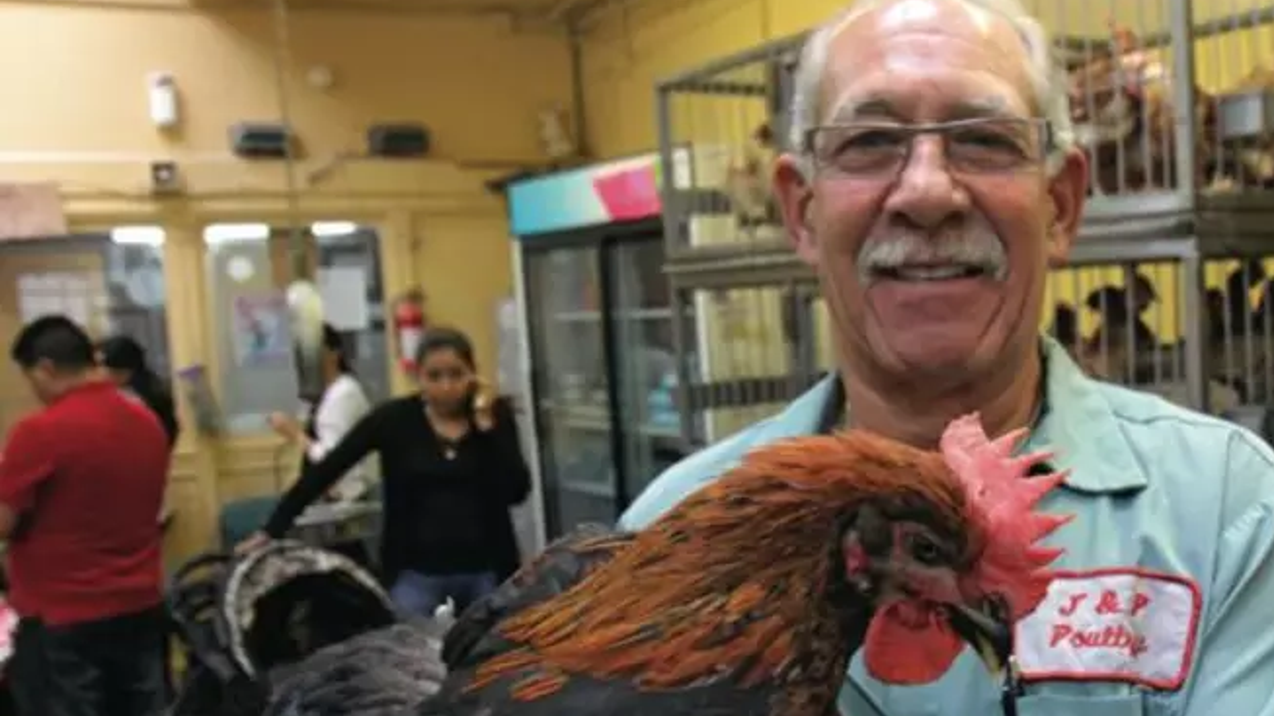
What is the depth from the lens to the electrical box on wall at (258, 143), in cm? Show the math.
Edges: (229, 141), (295, 141)
Physical size across the view ≈ 34.4 cm
Size in the image = 295 − 229 = 66 px
Focal length ≈ 1380 px
Distance from the camera = focal length × physical size ÷ size in the image = 1380 × 34.4 ÷ 66 = 719.3 cm
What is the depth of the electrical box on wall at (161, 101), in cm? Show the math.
Edges: (161, 72), (166, 130)
Physical size across the view ≈ 29.4 cm
Size in the image = √((166 − 161)² + (130 − 72)²) = 58 px
Distance from the camera = focal length × physical size ÷ size in the image = 1380 × 29.4 ÷ 58 = 699.5 cm
